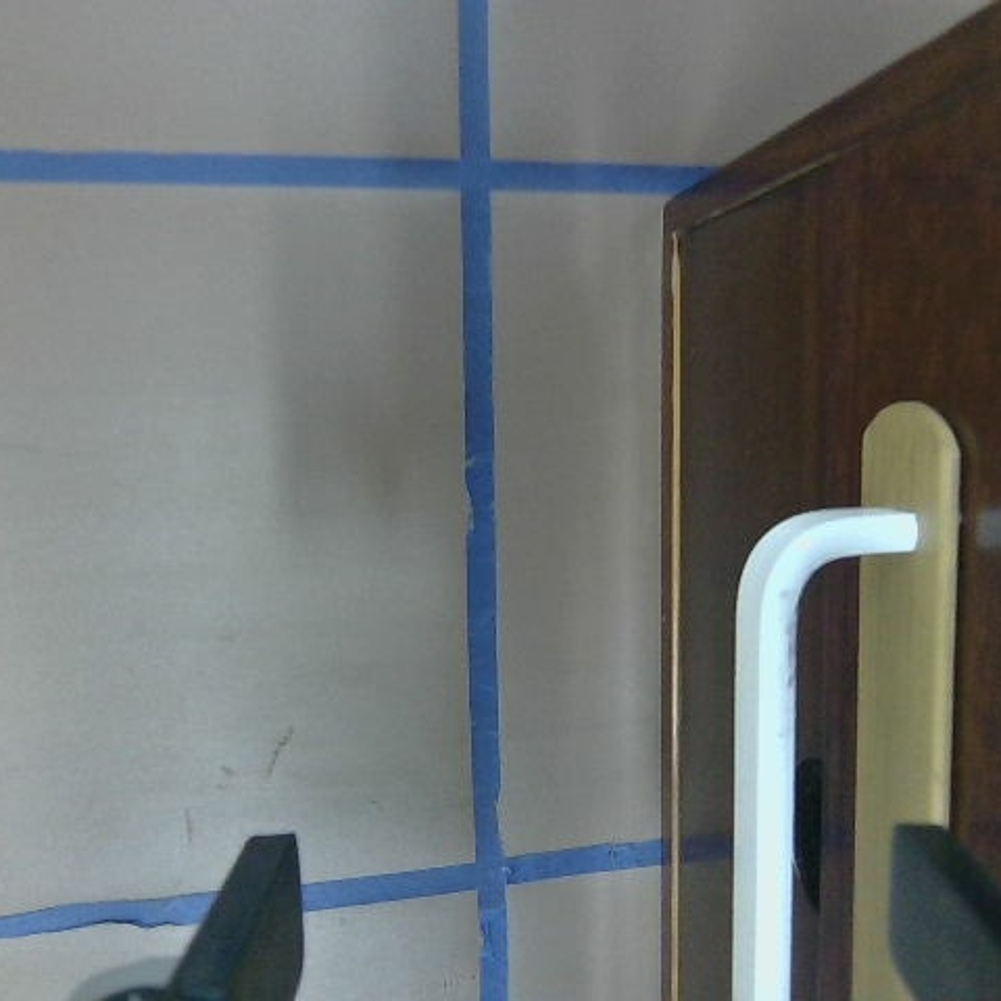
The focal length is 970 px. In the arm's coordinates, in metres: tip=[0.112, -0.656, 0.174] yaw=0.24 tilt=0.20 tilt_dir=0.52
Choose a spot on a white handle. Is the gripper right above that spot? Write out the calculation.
White handle: pixel (812, 541)
Spot straight below the gripper: (460, 643)
Offset right in the picture: about 0.048 m
Offset up in the picture: about 0.049 m
Picture right, in the arm's axes = (cos(yaw), sin(yaw)) = (cos(0.24), sin(0.24)) = (0.971, 0.238)
Picture up, in the arm's axes = (-sin(yaw), cos(yaw)) = (-0.238, 0.971)
Move = offset right * picture right + offset up * picture up = 0.048 * (0.971, 0.238) + 0.049 * (-0.238, 0.971) = (0.035, 0.059) m
New position = tip + move = (0.112, -0.656) + (0.035, 0.059) = (0.147, -0.597) m
Length of the move = sqrt(0.035^2 + 0.059^2) = 0.069 m
Lined up (within 0.02 m)? 0.069 >= 0.02, so no
